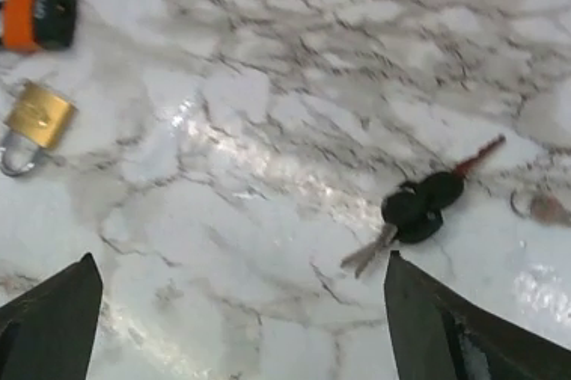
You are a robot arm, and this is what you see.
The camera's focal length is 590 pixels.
Hand placement for shoving the brass padlock at <41, 113> toward the gripper: right or left side of it, from the camera's view?
Answer:
left
To turn away from the brass padlock at <41, 113>, should the wrist camera pan right or left?
Answer:
right
Turn the image upside down: which of the orange-and-black padlock at <38, 11> or the brass padlock at <41, 113> would now appear lower?
Answer:
the orange-and-black padlock
Would it be wrong to say the orange-and-black padlock at <38, 11> is in the right half of the picture?
Answer:
yes
Which way should the gripper drift, left or right, to bump into the orange-and-black padlock at <38, 11>?
Answer:
left
